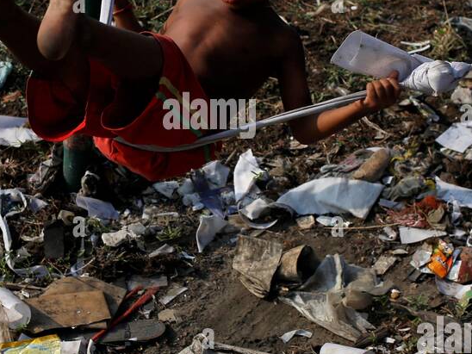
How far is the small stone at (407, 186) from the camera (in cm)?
354.9
